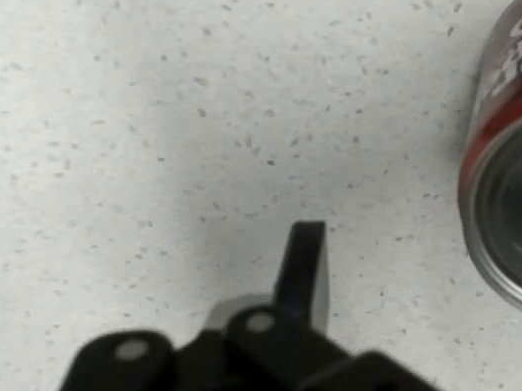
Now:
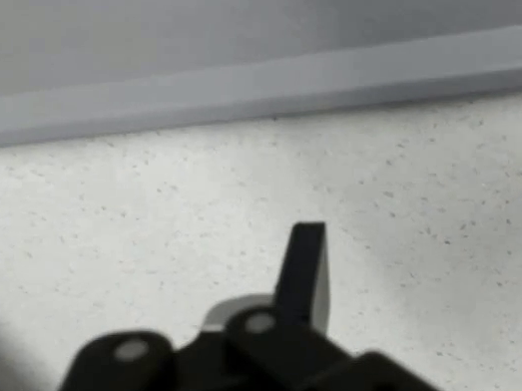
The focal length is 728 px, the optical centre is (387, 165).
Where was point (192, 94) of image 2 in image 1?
out of view
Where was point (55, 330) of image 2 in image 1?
out of view
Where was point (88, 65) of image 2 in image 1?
out of view
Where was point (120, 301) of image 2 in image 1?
out of view
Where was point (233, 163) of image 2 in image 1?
out of view
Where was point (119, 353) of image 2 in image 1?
on the gripper
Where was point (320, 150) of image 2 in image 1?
out of view
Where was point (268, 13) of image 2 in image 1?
out of view
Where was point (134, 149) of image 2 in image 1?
out of view
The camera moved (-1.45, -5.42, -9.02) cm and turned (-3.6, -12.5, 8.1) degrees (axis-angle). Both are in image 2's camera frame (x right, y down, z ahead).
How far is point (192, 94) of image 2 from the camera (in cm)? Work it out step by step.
In image 1: out of view, so can't triangulate
Estimated depth ≈ 32.4 cm
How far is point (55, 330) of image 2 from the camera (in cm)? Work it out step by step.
In image 1: out of view, so can't triangulate
Estimated depth ≈ 45.8 cm
